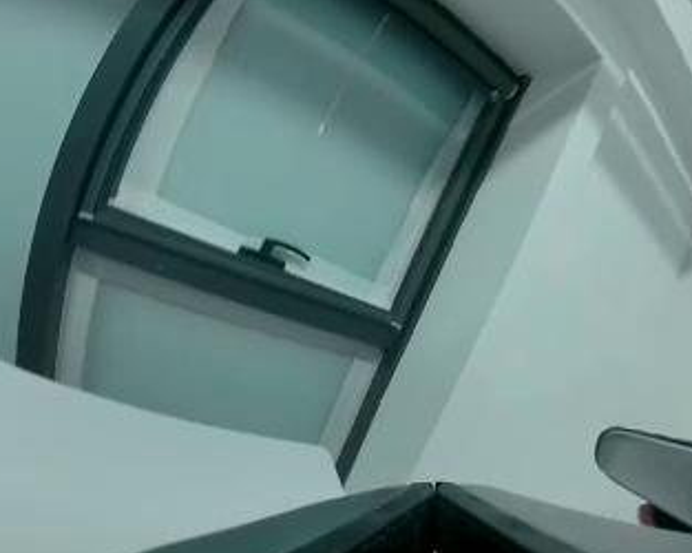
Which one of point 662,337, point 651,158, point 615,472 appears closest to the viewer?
point 615,472

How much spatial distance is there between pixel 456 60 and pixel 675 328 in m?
1.23

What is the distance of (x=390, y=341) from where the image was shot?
0.90 metres

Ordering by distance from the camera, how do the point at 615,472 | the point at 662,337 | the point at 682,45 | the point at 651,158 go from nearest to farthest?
the point at 615,472 → the point at 682,45 → the point at 651,158 → the point at 662,337

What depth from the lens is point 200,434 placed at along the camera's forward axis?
42.8 centimetres

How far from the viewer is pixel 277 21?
0.72 metres

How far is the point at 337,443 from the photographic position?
37.69 inches

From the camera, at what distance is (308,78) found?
76.6cm

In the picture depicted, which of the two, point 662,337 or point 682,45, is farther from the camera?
point 662,337

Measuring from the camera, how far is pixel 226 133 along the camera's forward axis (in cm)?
75.9

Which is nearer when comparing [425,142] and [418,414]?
[418,414]

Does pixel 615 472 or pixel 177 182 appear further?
pixel 177 182

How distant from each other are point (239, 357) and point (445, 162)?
29.80 inches

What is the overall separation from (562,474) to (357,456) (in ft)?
2.58

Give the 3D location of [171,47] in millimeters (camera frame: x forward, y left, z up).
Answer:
(645, 391, 487)

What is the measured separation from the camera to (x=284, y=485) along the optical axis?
0.39 m

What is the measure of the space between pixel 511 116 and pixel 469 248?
1.363ft

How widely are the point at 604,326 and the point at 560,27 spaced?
2.818 feet

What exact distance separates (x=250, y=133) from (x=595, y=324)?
1079mm

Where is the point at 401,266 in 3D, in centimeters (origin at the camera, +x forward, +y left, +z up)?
(91.0, -15.0, 2.9)

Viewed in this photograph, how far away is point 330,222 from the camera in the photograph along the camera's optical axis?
85.3 centimetres

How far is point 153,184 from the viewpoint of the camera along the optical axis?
2.456ft

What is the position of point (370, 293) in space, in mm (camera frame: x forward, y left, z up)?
(913, -65, -45)
